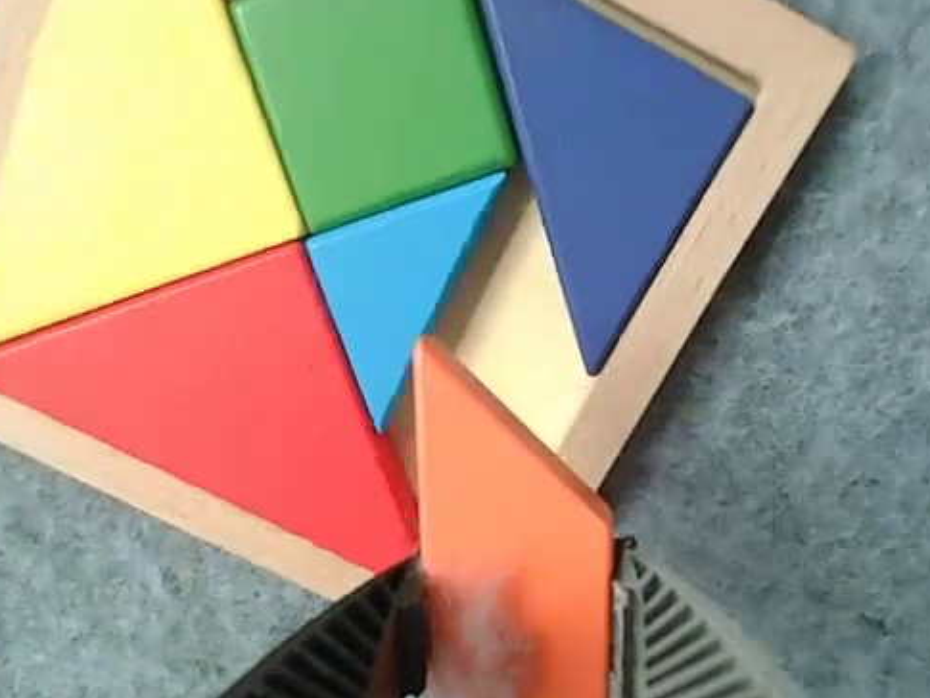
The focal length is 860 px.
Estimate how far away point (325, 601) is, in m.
0.173
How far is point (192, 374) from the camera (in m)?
0.149
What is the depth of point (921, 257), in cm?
14.0
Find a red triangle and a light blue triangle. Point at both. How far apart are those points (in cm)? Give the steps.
Red triangle: pixel (209, 409), depth ≈ 15.1 cm
Light blue triangle: pixel (394, 286), depth ≈ 14.0 cm
Difference across the image ≈ 3.9 cm
Depth difference = 15.1 - 14.0 = 1.1 cm
Straight-line distance = √(difference across the image² + depth difference²) = √(3.9² + 1.1²) = 4.1 cm
